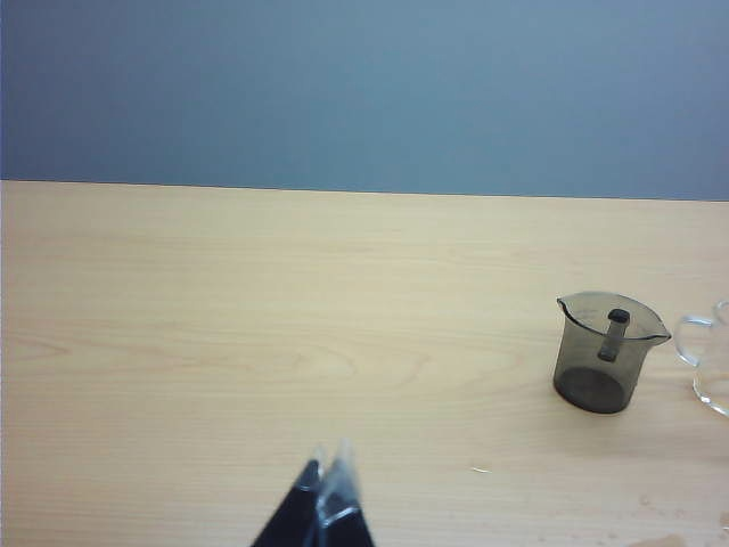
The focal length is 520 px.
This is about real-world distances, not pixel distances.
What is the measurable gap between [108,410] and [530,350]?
30.0 cm

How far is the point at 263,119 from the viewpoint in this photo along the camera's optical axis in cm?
67.7

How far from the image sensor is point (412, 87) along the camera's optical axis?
659 millimetres

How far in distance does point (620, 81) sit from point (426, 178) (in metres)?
0.268

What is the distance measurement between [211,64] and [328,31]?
5.99 inches

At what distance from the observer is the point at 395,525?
264 mm

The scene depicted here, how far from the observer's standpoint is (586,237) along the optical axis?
599 mm

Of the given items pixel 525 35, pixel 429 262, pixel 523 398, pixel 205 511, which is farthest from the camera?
pixel 525 35

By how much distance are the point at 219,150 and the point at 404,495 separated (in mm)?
553

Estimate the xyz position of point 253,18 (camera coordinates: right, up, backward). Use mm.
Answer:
(-145, 307, -623)

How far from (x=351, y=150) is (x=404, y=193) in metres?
0.095

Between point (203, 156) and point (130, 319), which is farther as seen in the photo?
point (203, 156)

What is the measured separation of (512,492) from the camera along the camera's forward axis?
0.283 metres

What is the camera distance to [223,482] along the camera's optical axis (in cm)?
28.5

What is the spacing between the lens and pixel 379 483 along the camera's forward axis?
0.287 meters

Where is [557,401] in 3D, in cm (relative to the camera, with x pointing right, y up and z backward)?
(12.3, -8.5, -34.9)

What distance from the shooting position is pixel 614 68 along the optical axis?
64.9 centimetres

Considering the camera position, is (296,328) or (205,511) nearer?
(205,511)

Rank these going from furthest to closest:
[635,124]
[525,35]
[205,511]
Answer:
[635,124]
[525,35]
[205,511]

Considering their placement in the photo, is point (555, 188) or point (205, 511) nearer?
point (205, 511)

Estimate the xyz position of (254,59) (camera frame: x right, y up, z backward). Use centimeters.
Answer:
(-14.9, 26.7, -64.5)

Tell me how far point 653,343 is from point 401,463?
0.552ft

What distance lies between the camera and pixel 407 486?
286 mm
